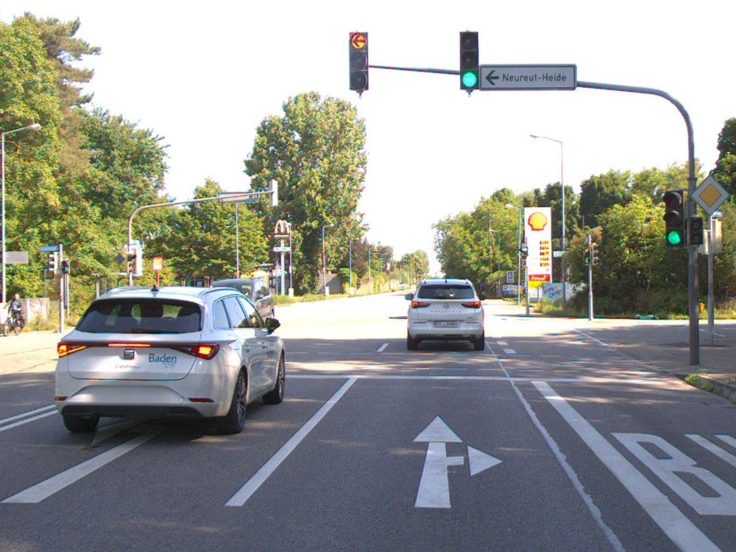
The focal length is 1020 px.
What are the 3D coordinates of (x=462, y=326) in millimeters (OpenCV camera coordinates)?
(2120, 1092, 22881)

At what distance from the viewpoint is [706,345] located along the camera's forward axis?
25647mm

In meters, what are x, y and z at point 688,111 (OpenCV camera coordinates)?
(6.57, -3.24, 20.48)

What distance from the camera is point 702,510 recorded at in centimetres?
689

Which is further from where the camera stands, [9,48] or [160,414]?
[9,48]

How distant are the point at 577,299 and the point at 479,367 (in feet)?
107

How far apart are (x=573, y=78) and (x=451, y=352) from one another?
6.32 metres

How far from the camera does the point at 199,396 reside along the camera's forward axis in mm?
9755

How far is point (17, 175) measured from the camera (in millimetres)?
50998

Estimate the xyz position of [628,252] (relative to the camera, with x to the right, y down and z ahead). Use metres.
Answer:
(12.41, -1.08, 47.76)

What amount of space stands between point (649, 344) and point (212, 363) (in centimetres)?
1833

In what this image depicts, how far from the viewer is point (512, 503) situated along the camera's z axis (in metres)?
7.14

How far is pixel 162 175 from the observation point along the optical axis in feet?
258

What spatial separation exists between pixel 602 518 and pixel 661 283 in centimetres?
4090

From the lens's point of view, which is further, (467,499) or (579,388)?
(579,388)

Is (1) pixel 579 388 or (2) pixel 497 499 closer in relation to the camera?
(2) pixel 497 499

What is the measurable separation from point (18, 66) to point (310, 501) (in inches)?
1807

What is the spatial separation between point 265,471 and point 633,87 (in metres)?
14.6

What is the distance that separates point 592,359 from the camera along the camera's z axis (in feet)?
68.8

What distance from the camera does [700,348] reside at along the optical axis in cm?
2453

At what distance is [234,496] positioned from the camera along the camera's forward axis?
24.3ft

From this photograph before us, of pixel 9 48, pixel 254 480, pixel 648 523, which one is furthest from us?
pixel 9 48

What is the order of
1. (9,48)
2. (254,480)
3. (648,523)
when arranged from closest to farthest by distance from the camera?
(648,523) → (254,480) → (9,48)
